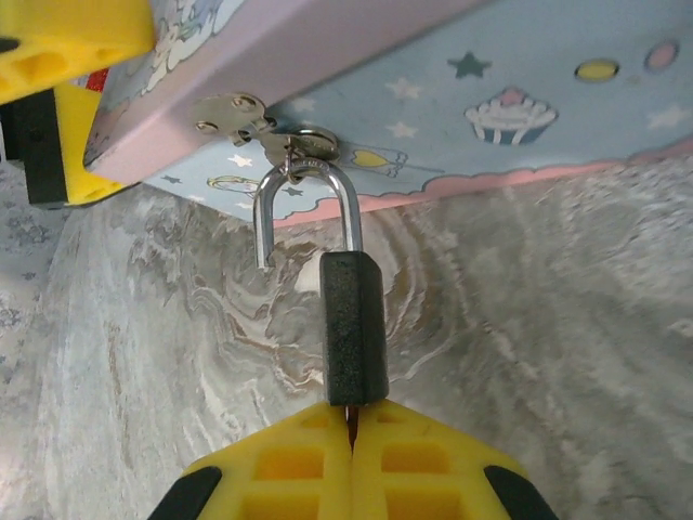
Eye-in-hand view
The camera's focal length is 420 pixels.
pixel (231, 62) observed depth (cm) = 7.8
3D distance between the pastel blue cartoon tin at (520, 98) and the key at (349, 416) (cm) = 6.9
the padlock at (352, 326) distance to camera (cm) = 8.1
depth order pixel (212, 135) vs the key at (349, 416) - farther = pixel (212, 135)
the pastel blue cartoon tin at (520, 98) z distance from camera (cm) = 7.9
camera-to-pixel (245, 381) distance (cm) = 17.4
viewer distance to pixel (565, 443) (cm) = 8.8
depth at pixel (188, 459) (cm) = 18.8
